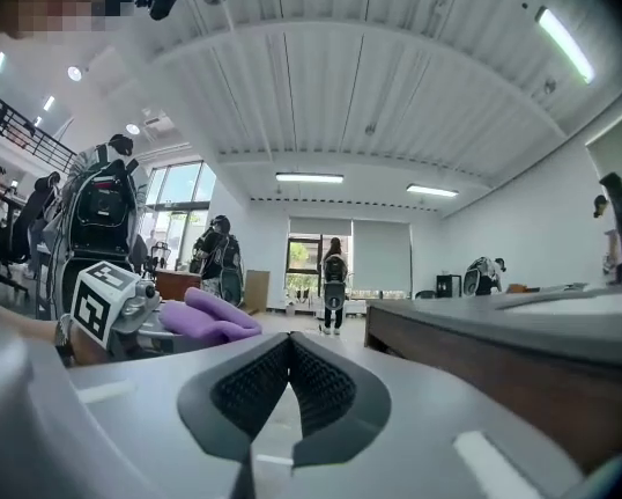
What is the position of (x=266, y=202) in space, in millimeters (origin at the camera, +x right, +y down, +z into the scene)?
(-1252, -1356, 4772)

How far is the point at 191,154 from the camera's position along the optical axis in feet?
16.64

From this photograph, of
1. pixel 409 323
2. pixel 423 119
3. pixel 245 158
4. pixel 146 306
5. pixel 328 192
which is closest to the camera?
pixel 146 306

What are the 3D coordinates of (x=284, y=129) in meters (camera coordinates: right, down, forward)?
(-0.355, -1.806, 2.301)

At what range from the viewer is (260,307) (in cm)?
416.8

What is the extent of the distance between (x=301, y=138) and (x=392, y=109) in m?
1.39

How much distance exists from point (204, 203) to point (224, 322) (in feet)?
19.98

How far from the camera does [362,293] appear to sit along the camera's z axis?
4617 millimetres

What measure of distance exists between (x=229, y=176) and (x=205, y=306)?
3.85 m

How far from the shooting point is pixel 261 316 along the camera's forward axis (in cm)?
352.4

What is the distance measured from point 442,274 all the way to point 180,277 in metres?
5.85

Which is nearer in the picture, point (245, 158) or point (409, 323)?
point (409, 323)

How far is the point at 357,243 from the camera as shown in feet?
15.86

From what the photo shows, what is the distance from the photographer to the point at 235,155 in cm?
272.8

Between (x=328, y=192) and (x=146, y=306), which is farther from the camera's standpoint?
(x=328, y=192)

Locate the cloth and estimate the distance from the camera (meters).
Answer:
(210, 315), 0.181 meters

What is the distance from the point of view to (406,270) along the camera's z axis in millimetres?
4737

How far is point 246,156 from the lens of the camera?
107.25 inches
